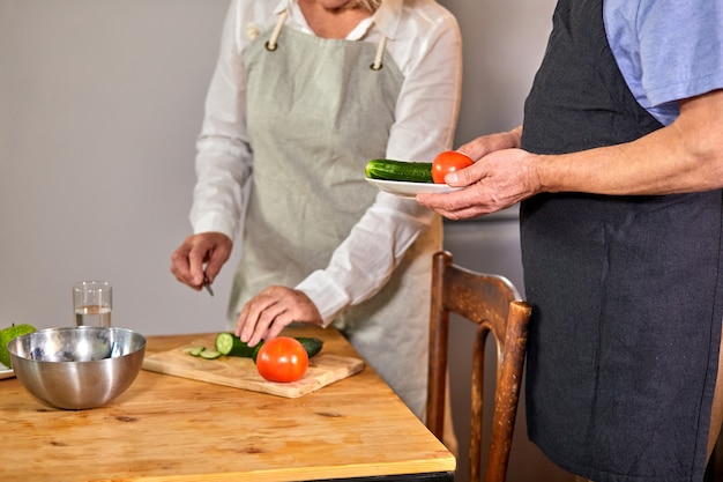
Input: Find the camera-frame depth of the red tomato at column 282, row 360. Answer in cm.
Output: About 225 cm
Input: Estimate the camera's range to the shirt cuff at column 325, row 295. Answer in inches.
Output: About 100 in
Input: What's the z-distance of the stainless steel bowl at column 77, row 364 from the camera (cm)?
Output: About 209 cm
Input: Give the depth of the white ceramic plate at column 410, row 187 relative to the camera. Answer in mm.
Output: About 2256 mm
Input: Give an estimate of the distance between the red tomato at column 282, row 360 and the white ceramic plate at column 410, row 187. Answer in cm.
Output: About 33 cm
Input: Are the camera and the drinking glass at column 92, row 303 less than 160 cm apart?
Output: No
